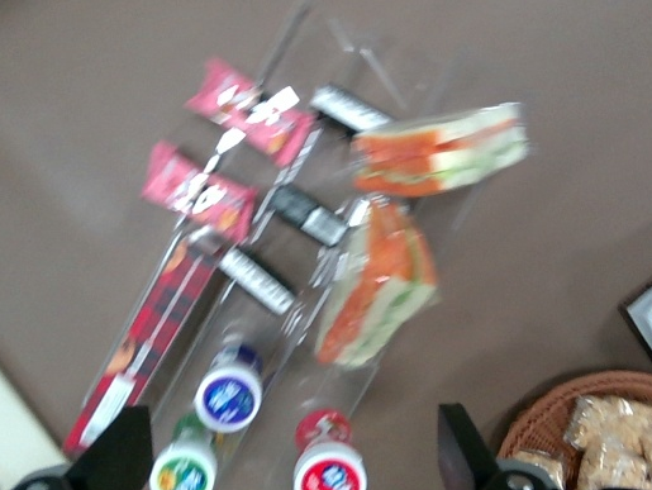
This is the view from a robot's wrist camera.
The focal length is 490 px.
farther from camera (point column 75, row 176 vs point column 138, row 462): point column 75, row 176
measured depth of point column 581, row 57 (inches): 22.8
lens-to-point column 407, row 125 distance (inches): 15.0
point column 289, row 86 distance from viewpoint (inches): 22.2
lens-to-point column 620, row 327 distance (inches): 24.2
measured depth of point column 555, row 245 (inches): 23.7
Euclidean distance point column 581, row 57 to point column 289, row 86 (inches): 13.9
